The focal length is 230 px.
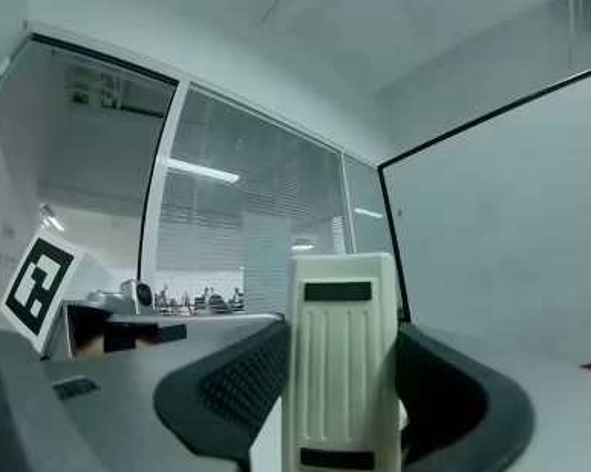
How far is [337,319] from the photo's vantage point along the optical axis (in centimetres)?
10.2

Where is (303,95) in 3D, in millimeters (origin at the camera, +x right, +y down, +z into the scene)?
(32, -1148, 1719)

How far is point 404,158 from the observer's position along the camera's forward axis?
75.1cm

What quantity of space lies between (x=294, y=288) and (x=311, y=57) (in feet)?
8.18

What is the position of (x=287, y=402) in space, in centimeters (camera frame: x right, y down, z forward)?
(-0.7, 7.5, 9.5)

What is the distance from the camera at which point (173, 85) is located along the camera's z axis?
109.8cm

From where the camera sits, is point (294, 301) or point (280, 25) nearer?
point (294, 301)

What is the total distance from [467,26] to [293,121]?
2.31 m

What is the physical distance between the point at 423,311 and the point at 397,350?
0.70 meters

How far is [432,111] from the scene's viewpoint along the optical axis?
2127 millimetres

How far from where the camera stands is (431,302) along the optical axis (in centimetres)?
64.4

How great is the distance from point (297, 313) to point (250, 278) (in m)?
1.13

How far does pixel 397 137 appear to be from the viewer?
2.51 m

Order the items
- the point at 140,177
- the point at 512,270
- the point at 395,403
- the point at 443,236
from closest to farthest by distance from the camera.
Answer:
the point at 395,403
the point at 512,270
the point at 443,236
the point at 140,177

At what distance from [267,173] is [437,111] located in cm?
216.7

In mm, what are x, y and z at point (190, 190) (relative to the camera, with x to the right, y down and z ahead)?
(-503, -205, 1083)

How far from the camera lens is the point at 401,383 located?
88 mm

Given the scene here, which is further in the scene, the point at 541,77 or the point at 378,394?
the point at 541,77

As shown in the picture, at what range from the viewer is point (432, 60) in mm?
2018

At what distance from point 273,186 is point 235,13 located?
4.894ft

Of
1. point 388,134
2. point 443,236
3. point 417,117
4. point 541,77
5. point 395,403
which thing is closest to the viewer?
point 395,403

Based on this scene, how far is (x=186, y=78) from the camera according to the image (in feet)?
3.63
